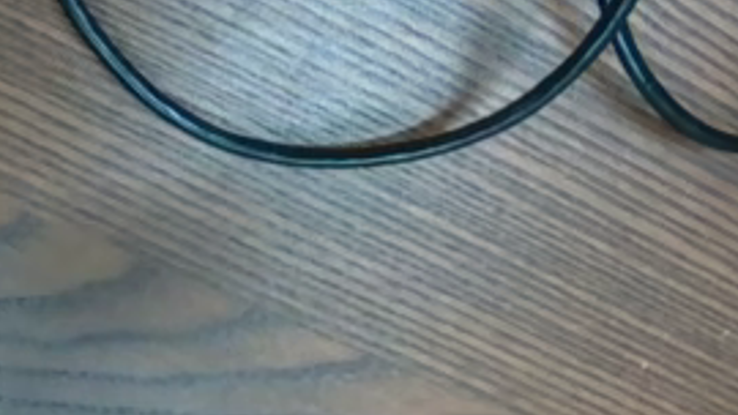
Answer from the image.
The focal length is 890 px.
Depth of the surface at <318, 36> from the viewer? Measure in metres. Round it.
Roughly 0.22 m from the viewpoint.
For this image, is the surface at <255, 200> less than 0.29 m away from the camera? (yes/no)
Yes.
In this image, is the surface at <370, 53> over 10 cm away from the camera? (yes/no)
Yes.
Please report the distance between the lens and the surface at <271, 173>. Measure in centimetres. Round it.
22 cm, roughly.
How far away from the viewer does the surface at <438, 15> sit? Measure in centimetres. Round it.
It's roughly 22 cm from the lens.
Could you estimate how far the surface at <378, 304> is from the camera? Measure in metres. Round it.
Its depth is about 0.23 m.
